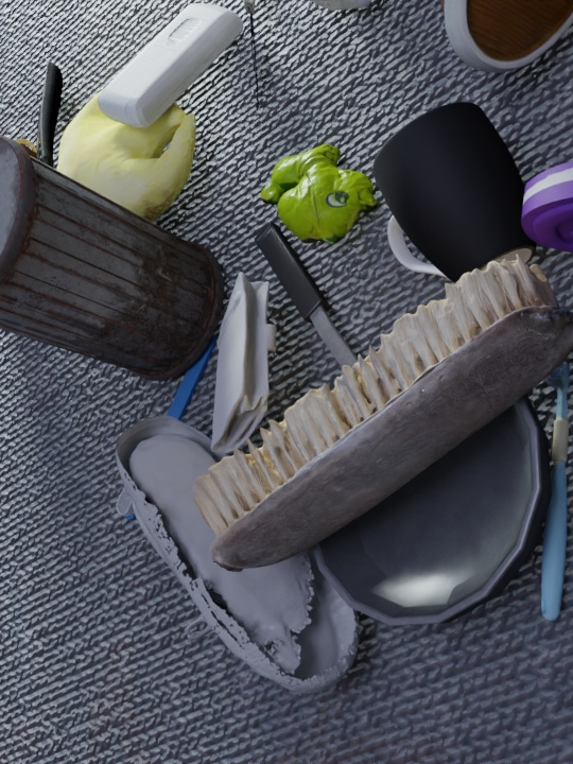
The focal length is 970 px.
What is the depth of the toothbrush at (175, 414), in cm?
78.6
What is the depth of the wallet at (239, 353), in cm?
71.3
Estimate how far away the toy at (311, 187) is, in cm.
72.9
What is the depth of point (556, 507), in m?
0.580
